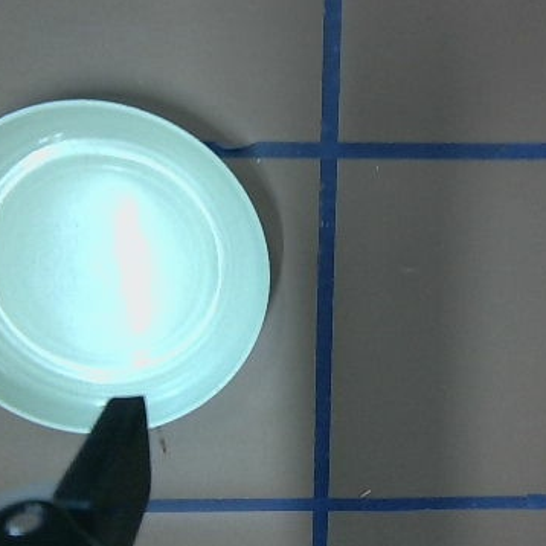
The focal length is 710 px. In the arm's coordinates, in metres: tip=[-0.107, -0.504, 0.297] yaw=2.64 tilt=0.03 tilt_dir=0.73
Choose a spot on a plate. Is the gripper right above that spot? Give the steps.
Plate: at (92, 266)
Going straight down, the gripper lands at: (344, 196)
Error right in the picture ~ -0.148 m
Error up in the picture ~ -0.038 m
Picture right, in the arm's axes = (cos(yaw), sin(yaw)) = (cos(2.64), sin(2.64)) = (-0.877, 0.481)
Picture up, in the arm's axes = (-sin(yaw), cos(yaw)) = (-0.481, -0.877)
Move = error right * picture right + error up * picture up = -0.148 * (-0.877, 0.481) + (-0.038) * (-0.481, -0.877) = (0.148, -0.038) m
Goal = tip + move = (-0.107, -0.504) + (0.148, -0.038) = (0.041, -0.542) m
Distance to move = sqrt(0.148**2 + (-0.038)**2) = 0.153 m
Lined up (within 0.02 m)? 0.153 >= 0.02, so no
